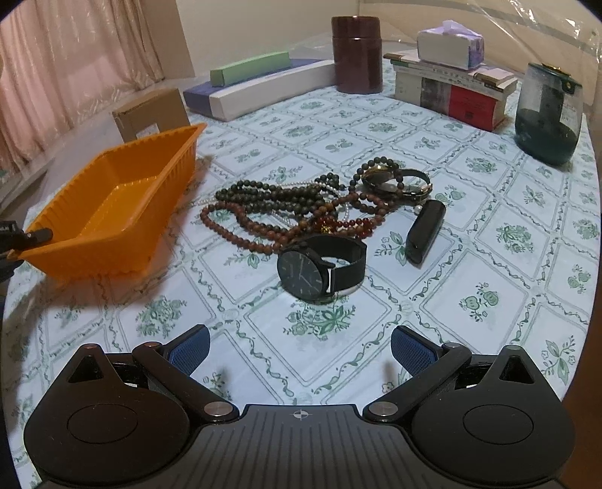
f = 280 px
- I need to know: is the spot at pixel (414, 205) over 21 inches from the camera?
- Nope.
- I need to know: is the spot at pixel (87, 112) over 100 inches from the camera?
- Nope.
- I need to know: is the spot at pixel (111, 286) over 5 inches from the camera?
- Yep.
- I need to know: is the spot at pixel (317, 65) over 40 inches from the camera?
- Nope.
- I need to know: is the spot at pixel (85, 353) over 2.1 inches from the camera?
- Yep.
